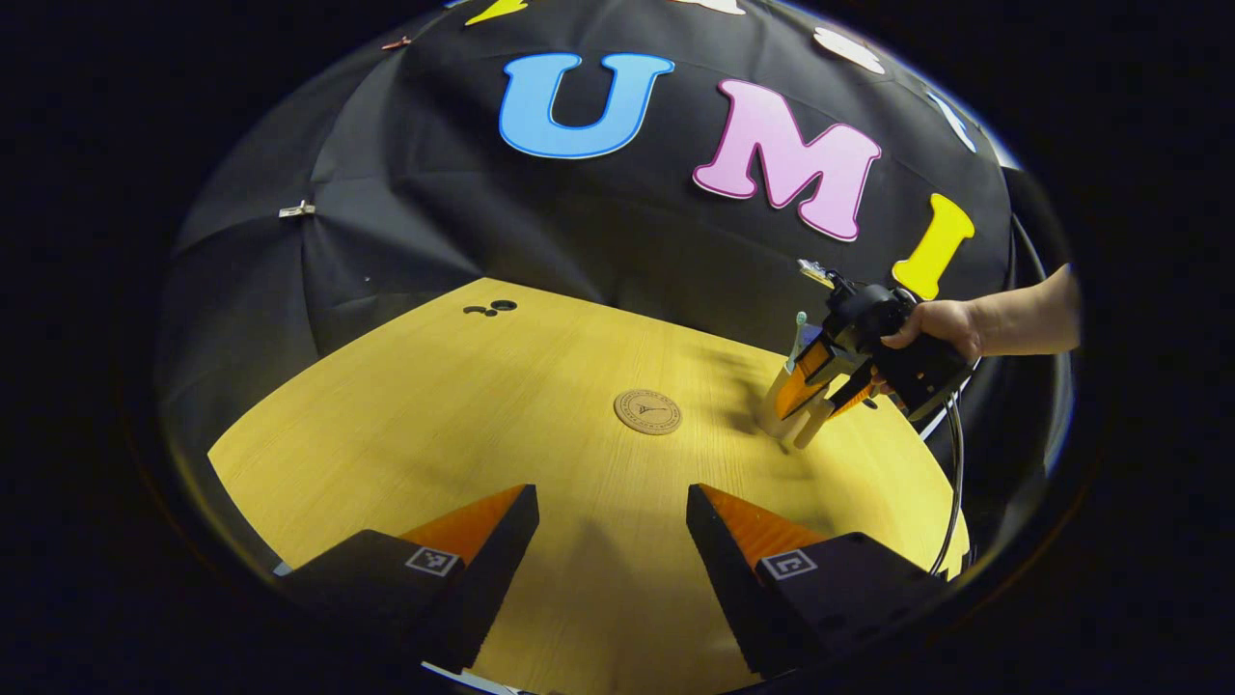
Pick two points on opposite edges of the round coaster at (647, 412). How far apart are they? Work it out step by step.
Real size ~ 8.9 cm
Opposite edges: (613, 400), (679, 422)
Size in the image = sqrt((679 - 613)**2 + (422 - 400)**2) = 70 px
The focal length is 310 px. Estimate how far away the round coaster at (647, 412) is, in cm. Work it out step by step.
Distance from the camera = focal length * real size / size in the image = 310 * 8.9 / 70 = 39.4 cm
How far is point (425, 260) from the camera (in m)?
0.575
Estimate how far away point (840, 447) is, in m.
0.365
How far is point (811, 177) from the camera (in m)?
0.398
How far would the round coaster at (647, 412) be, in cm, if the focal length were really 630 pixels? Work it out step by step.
Distance from the camera = focal length * real size / size in the image = 630 * 8.9 / 70 = 80.1 cm
